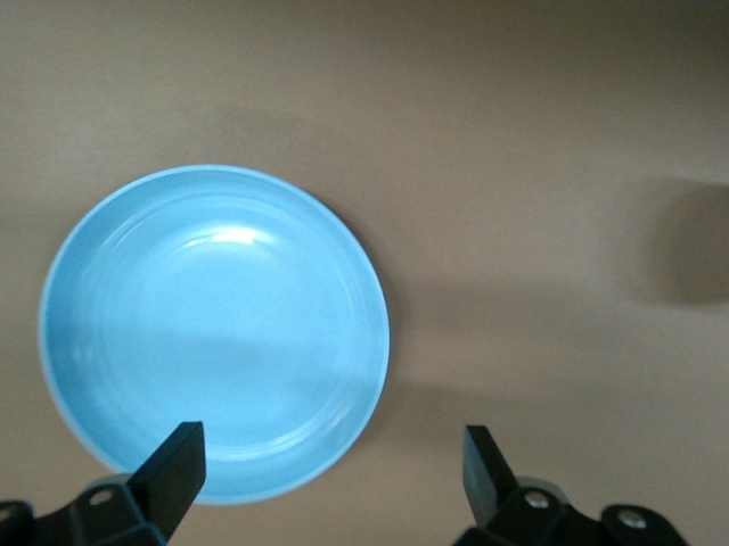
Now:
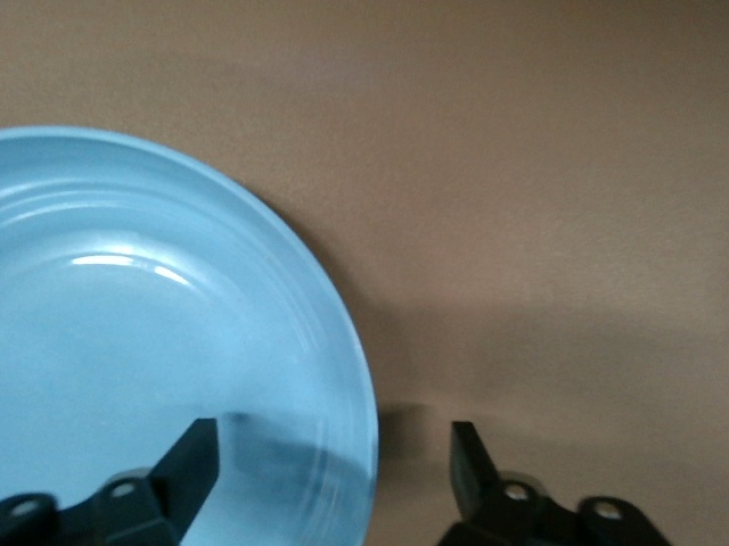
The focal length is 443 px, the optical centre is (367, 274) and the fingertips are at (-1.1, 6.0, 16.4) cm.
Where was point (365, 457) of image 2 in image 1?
[378, 379]
